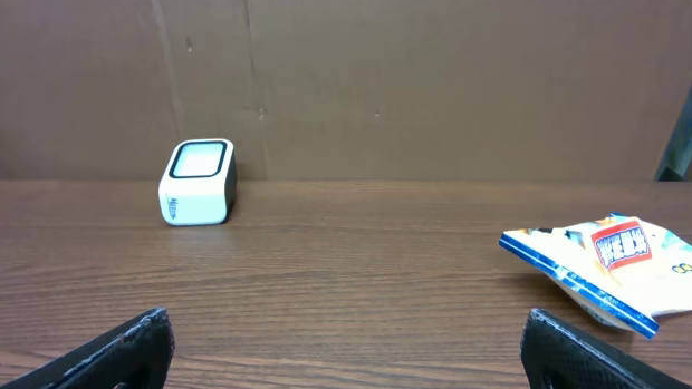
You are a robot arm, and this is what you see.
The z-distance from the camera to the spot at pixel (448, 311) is 34.8cm.
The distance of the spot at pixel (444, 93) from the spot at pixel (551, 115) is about 17.8cm.
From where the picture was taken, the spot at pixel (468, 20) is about 53.0cm away.
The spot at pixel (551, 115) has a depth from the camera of 58.1cm.
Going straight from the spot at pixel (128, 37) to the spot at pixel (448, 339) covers 62.7cm.
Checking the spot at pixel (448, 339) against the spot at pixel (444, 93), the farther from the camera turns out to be the spot at pixel (444, 93).
